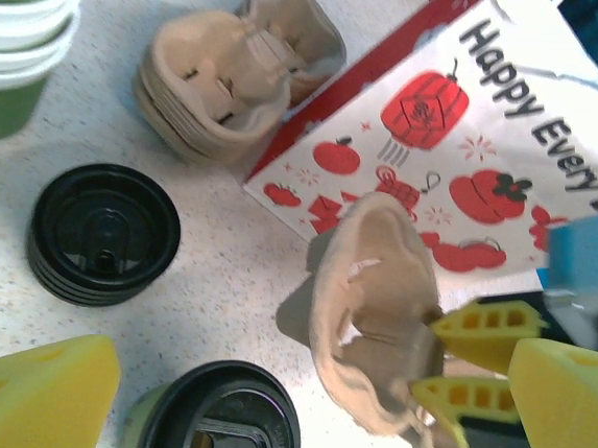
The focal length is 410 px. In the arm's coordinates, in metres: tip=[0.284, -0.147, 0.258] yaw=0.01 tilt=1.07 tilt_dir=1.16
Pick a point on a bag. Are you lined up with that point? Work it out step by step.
Bag: pixel (486, 131)
Where the gripper would land, going straight down: (94, 386)
Gap right in the image ≈ 0.152 m
Gap up in the image ≈ 0.146 m
Image right, in the arm's axes = (cos(yaw), sin(yaw)) = (cos(0.01), sin(0.01)) = (1.000, 0.010)
Image up, in the arm's axes = (-sin(yaw), cos(yaw)) = (-0.010, 1.000)
Move = gap right × image right + gap up × image up = 0.152 × (1.000, 0.010) + 0.146 × (-0.010, 1.000) = (0.151, 0.148) m
New position = tip + move = (0.284, -0.147) + (0.151, 0.148) = (0.435, 0.001) m
Distance to move = √(0.151² + 0.148²) = 0.211 m
Lined up (within 0.02 m)? 0.211 ≥ 0.02, so no
